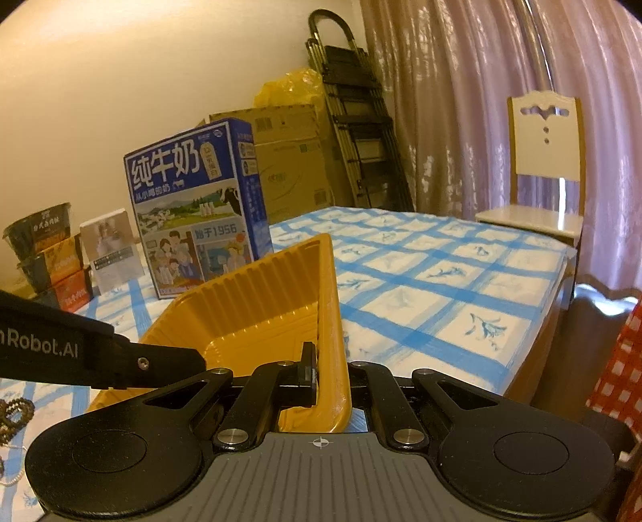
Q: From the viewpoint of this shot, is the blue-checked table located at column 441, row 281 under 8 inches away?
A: No.
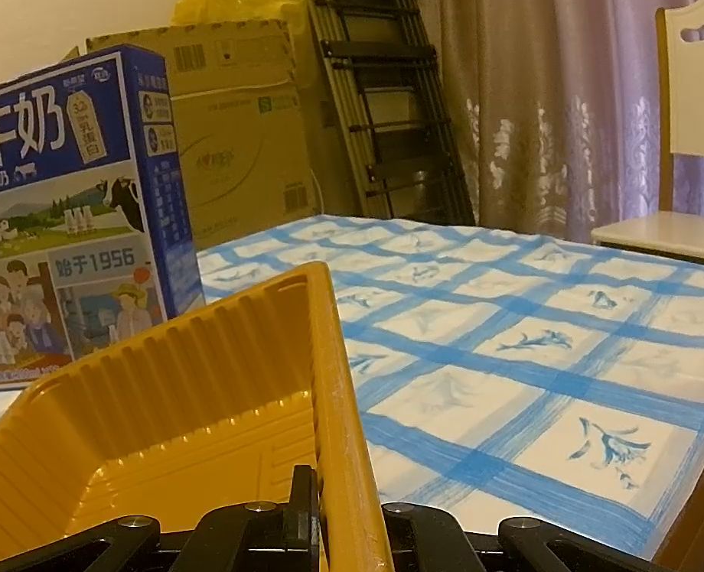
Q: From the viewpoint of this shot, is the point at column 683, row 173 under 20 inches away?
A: No.
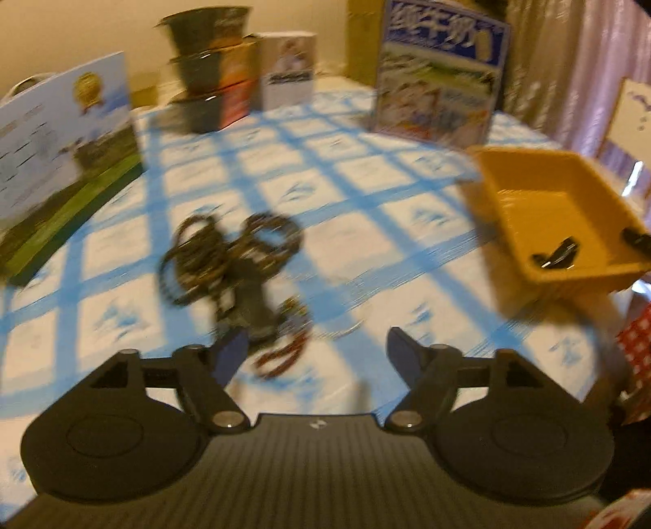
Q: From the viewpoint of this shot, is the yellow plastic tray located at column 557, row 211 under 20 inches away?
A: Yes.
